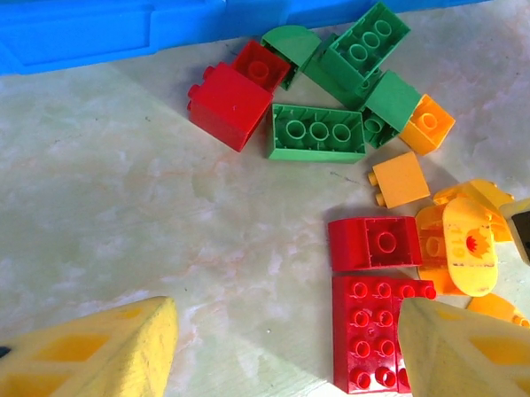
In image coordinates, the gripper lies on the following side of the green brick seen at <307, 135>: left.
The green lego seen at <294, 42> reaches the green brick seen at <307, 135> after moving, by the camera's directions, 0.3 inches to the right, 2.4 inches down and 0.1 inches back.
